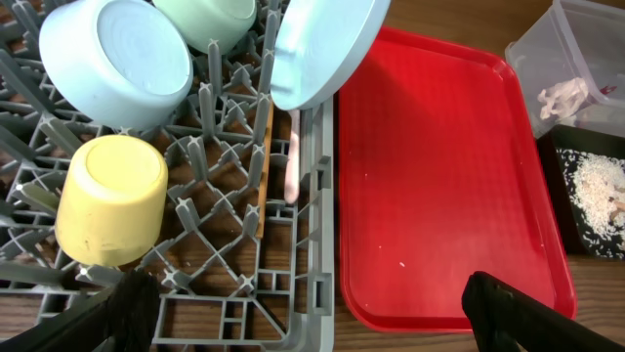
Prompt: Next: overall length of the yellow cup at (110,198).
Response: 93 mm.

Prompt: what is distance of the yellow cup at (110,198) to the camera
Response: 196 mm.

